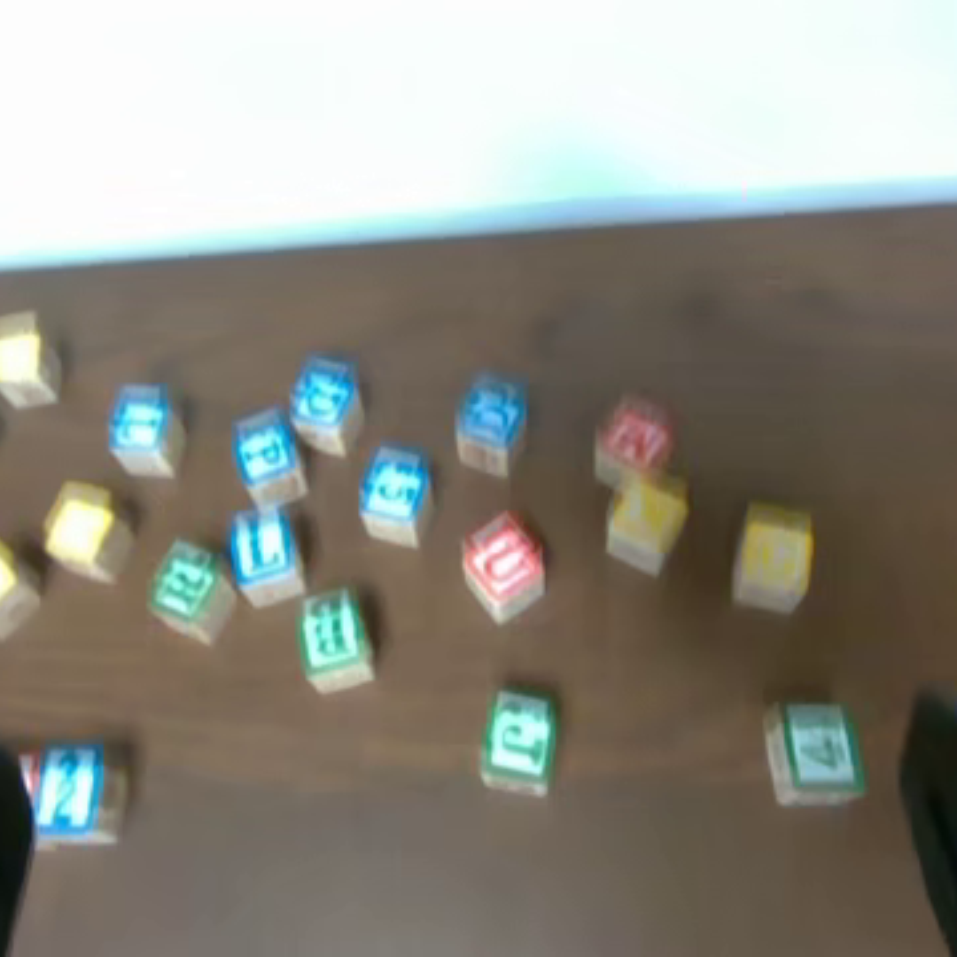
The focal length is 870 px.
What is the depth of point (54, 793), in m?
0.393
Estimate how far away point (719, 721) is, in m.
0.408
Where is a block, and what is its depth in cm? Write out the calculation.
Pixel: (806, 732)
Endpoints: (814, 705), (814, 804)
Span in pixels = 804 − 705 = 99 px
Actual span ≈ 4.1 cm
Depth = focal length × actual span ÷ span in pixels = 870 × 4.1 ÷ 99 = 36.0 cm
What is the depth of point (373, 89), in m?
0.483
